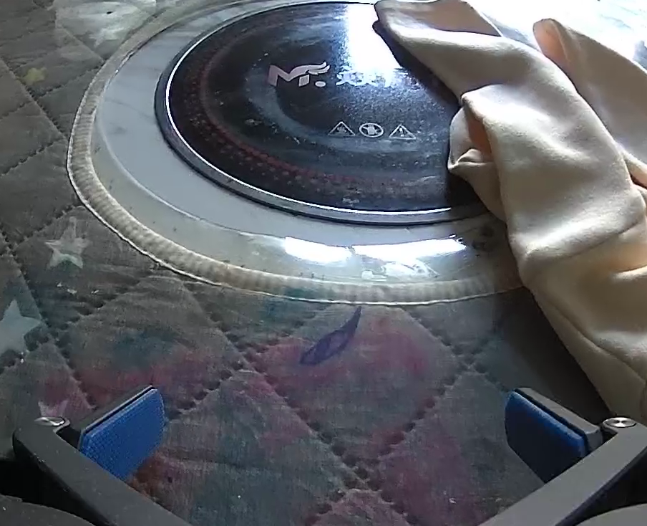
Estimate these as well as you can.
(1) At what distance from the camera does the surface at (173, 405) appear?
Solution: Approximately 16.3 centimeters.
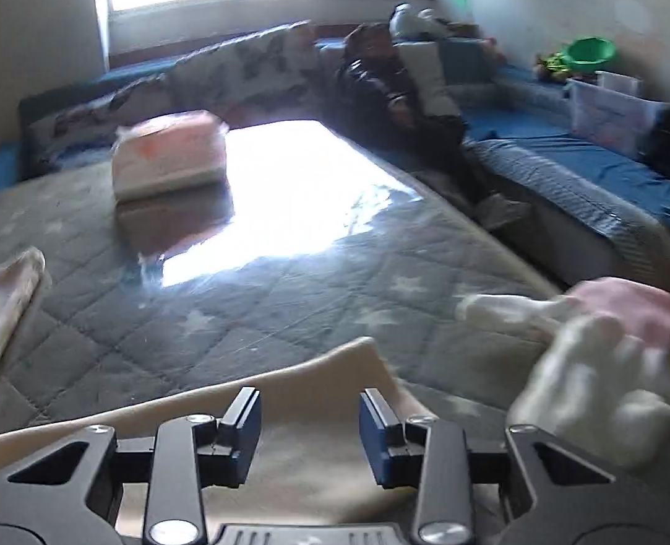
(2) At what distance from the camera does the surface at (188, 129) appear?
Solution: Approximately 43.1 centimeters.
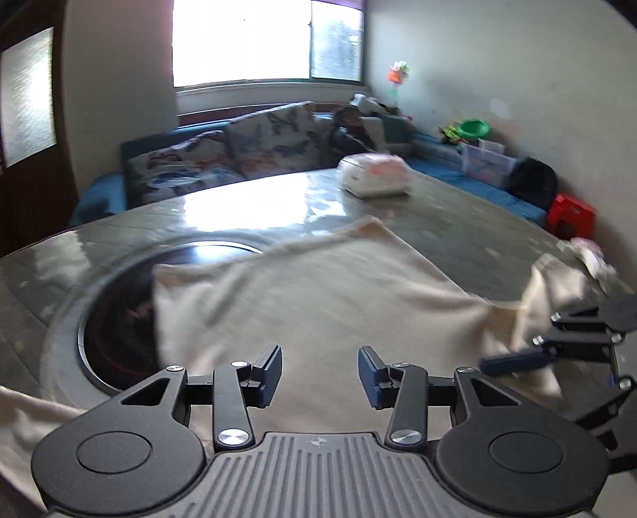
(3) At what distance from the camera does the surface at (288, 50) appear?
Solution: Approximately 224.4 centimeters.
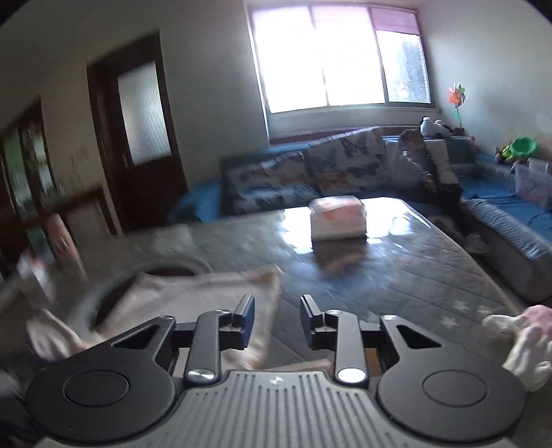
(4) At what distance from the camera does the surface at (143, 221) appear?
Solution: Approximately 243.4 centimeters.
